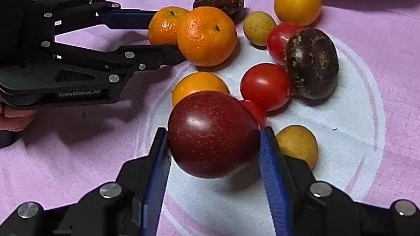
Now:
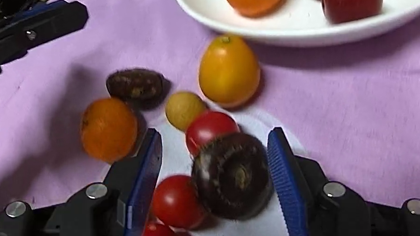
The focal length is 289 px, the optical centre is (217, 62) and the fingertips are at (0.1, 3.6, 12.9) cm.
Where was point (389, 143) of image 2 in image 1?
[418, 58]
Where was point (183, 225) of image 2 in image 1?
[272, 104]
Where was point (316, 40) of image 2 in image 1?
out of view
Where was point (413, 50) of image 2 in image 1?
out of view
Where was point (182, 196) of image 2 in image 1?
[273, 78]
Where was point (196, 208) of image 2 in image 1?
[283, 90]
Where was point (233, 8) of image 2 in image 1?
out of view
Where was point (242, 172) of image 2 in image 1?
[322, 56]
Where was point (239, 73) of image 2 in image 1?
out of view
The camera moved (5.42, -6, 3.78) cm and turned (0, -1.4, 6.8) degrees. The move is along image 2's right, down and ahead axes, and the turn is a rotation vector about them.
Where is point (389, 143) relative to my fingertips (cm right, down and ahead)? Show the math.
In image 1: (418, 58)
Lens distortion: too large to triangulate
Depth by eye ~ 12.2 cm
Right of the camera ~ 8.6 cm
Down from the camera ~ 4.0 cm
Offset = (right, down, depth) - fingertips = (8.6, 4.0, 12.2) - (0.1, 3.6, 12.9) = (8.5, 0.4, -0.7) cm
Between the fingers? no
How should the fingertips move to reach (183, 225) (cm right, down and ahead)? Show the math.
In image 1: (272, 104)
Lens distortion: too large to triangulate
Depth by eye ~ 12.4 cm
Right of the camera ~ -1.6 cm
Down from the camera ~ 8.0 cm
Offset = (right, down, depth) - fingertips = (-1.6, 8.0, 12.4) - (0.1, 3.6, 12.9) = (-1.7, 4.4, -0.5) cm
Between the fingers? no
